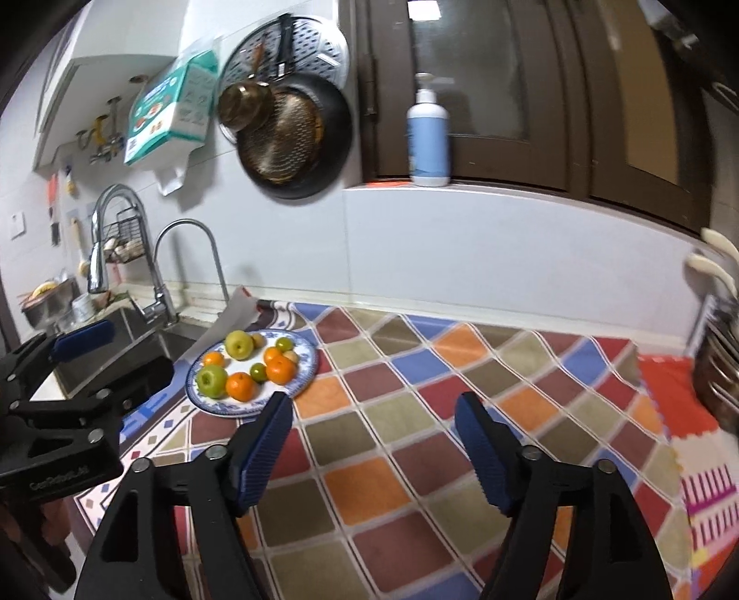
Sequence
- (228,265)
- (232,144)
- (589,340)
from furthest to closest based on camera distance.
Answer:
1. (228,265)
2. (232,144)
3. (589,340)

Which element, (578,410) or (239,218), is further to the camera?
(239,218)

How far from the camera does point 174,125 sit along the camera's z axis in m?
0.325

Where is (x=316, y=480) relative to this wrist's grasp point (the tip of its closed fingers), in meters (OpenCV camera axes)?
(-0.059, 0.129, 0.122)

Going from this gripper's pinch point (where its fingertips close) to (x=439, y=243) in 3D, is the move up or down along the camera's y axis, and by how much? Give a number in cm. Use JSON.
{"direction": "up", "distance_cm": 14.8}

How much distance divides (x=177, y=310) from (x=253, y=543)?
0.658 m

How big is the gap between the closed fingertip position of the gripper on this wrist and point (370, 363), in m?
0.298

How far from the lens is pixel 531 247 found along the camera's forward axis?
369 millimetres

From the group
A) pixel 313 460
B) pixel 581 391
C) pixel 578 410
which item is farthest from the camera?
pixel 581 391

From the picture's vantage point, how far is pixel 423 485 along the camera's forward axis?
0.794 feet

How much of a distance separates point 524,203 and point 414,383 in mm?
303

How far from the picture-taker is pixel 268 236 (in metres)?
0.503

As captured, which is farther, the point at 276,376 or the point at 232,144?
the point at 232,144

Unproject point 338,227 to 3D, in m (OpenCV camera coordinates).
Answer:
(-0.057, -0.149, 0.454)

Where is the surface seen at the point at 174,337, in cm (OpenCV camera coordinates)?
(-46.6, 4.6, 55.1)

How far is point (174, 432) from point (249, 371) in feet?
0.479

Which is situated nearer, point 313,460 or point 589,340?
point 313,460

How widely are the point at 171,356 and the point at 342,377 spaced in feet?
1.279

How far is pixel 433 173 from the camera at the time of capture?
0.376 m

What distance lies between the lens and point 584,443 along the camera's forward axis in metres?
0.248

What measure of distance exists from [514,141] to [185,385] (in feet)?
2.103

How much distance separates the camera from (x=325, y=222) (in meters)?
0.455

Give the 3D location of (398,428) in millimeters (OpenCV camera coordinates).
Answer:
(29, 128, 312)

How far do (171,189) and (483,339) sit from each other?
68.9 centimetres

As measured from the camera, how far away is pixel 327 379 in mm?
393

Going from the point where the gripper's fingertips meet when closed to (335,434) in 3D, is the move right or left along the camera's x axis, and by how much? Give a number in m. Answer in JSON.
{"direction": "left", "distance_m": 0.045}

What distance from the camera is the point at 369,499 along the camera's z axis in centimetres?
23.2
